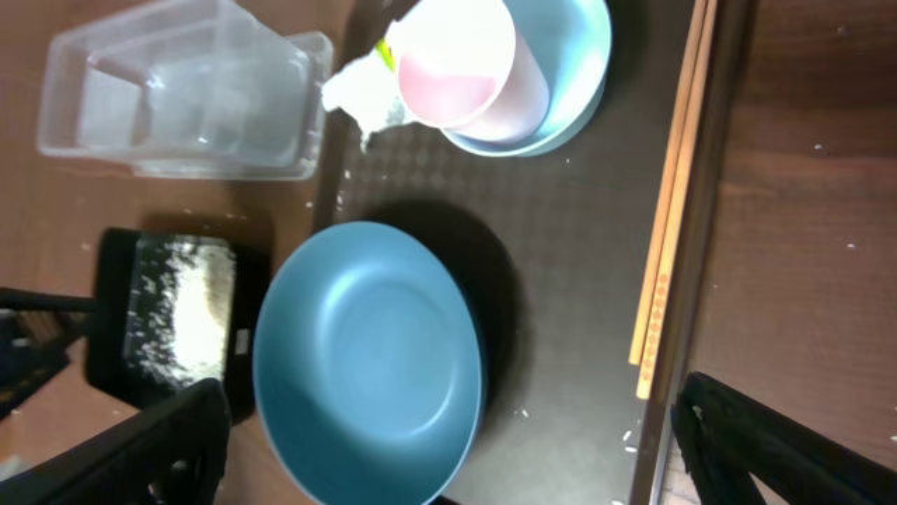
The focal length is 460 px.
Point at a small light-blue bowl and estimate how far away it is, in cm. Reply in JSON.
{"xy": [369, 379], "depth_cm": 36.6}
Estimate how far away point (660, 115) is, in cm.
27.2
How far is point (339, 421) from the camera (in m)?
0.369
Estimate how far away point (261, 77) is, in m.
0.389
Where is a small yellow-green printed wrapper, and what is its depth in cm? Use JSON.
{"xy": [384, 51], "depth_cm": 34.2}
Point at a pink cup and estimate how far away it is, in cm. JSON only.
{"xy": [471, 79], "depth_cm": 25.1}
